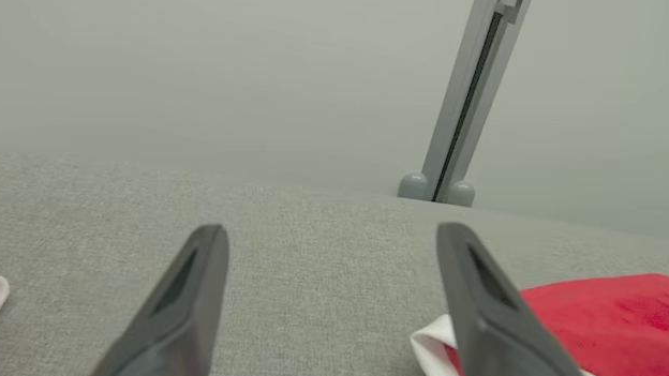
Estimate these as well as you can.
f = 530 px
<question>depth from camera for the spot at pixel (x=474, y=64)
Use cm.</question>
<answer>roughly 68.3 centimetres</answer>
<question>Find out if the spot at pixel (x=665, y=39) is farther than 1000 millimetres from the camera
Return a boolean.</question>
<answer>false</answer>
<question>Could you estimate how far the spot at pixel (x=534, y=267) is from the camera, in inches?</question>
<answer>roughly 14.1 inches</answer>
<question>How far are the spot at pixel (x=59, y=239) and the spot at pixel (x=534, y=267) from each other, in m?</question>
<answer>roughly 0.301 metres</answer>
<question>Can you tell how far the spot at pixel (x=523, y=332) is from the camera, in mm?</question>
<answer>roughly 75 millimetres</answer>
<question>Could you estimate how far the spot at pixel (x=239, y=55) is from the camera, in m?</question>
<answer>roughly 0.662 metres</answer>
